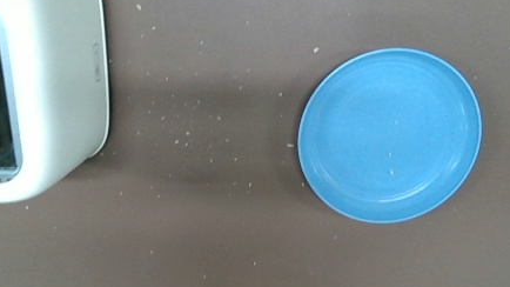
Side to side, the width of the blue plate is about 199 mm.
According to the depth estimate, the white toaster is 364 mm from the camera.
